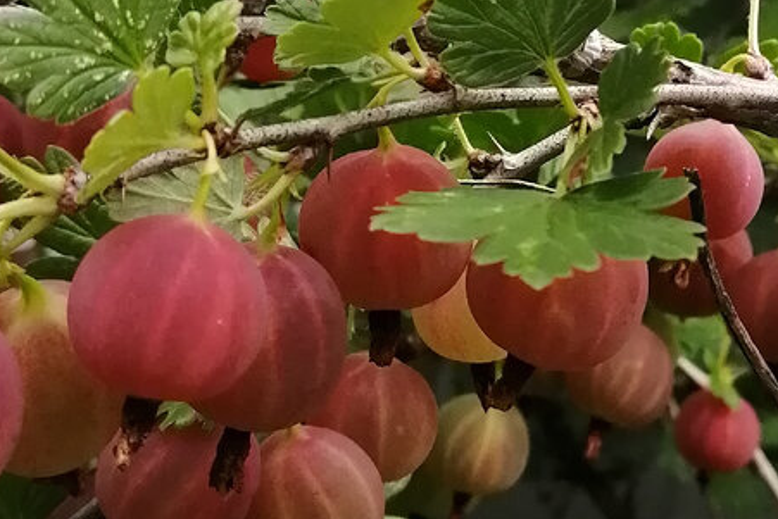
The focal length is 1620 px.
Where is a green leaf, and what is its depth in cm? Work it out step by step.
Position in the image: (552, 223)
Endpoints: (375, 219), (692, 228)
Size in the image = √((692 − 375)² + (228 − 219)²) = 317 px
True size ≈ 2.6 cm
Distance from the camera = focal length × true size ÷ size in the image = 1620 × 2.6 ÷ 317 = 13.3 cm
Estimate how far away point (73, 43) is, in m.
0.144
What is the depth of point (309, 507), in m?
0.174
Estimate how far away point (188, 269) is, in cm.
13.5
